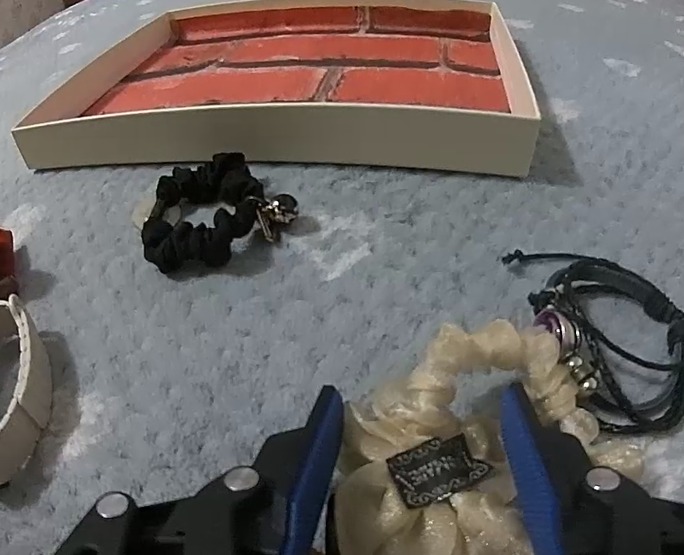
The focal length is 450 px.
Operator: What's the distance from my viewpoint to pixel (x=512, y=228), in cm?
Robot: Depth: 18.5 cm.
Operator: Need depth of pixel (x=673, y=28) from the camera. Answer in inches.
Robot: Depth: 17.1 in.
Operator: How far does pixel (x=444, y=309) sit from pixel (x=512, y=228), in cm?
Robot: roughly 5.6 cm
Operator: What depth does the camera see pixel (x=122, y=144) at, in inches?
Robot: Depth: 9.2 in.
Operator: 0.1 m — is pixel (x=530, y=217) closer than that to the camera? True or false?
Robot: False
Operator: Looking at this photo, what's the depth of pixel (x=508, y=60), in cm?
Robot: The depth is 26.4 cm.
